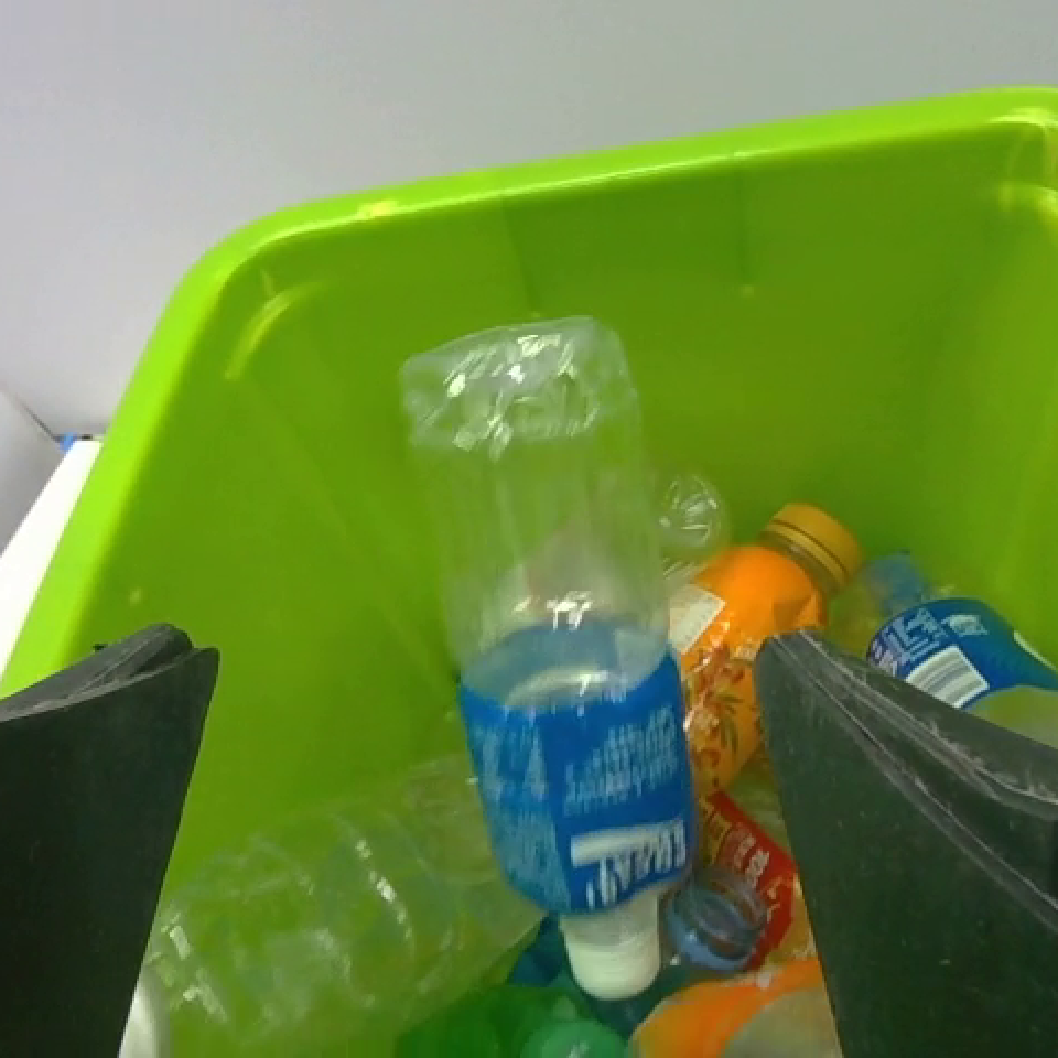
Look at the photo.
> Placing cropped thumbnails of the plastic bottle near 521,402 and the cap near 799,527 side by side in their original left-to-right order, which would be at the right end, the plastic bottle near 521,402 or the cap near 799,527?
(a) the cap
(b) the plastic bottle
a
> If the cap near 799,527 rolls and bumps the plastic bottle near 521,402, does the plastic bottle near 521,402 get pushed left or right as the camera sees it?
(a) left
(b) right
a
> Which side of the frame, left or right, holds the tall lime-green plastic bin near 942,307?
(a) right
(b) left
a
